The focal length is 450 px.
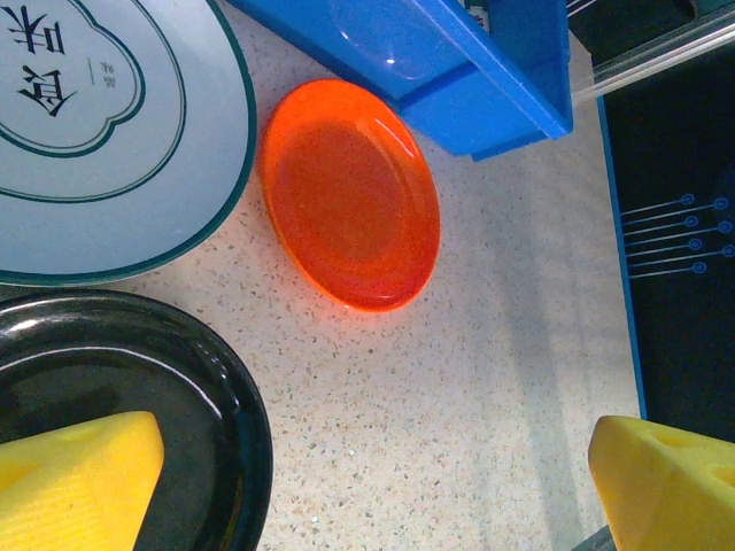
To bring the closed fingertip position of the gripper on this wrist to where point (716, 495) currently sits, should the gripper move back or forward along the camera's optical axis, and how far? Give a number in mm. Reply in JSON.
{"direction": "back", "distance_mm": 32}

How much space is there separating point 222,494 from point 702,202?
779mm

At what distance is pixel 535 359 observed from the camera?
1.461ft

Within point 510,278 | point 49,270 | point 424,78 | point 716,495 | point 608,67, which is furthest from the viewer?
point 608,67

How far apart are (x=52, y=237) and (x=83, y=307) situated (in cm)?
3.1

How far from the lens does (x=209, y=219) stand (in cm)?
20.8

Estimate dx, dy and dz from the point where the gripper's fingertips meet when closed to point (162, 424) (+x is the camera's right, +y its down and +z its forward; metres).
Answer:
(-0.089, 0.030, 0.096)

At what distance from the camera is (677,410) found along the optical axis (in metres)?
0.662

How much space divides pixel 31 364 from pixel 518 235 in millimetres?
418

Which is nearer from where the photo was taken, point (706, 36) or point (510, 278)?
point (510, 278)

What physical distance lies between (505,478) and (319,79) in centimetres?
34.1

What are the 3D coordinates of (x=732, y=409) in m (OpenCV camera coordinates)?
(0.510, 0.188, 0.618)

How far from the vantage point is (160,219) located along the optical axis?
197 mm

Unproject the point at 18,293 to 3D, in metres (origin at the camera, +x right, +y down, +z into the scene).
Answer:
(-0.132, 0.007, 0.167)

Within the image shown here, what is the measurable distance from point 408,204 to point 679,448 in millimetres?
270

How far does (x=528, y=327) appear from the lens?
44.5 cm

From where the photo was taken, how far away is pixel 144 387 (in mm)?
186

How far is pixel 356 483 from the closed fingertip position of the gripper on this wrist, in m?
0.193

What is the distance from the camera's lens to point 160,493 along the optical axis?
0.608ft

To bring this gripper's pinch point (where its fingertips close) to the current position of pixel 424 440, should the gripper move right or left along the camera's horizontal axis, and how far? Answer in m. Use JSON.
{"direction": "right", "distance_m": 0.039}

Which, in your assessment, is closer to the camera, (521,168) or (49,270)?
(49,270)

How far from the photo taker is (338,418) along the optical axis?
262 millimetres

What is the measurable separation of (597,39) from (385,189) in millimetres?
640

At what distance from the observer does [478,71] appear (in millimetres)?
278

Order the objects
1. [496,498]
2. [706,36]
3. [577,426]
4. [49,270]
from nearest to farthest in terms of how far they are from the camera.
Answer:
[49,270] → [496,498] → [577,426] → [706,36]

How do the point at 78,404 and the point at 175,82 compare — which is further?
the point at 175,82

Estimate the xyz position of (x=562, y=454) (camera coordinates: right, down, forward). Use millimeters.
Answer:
(199, 183, 454)
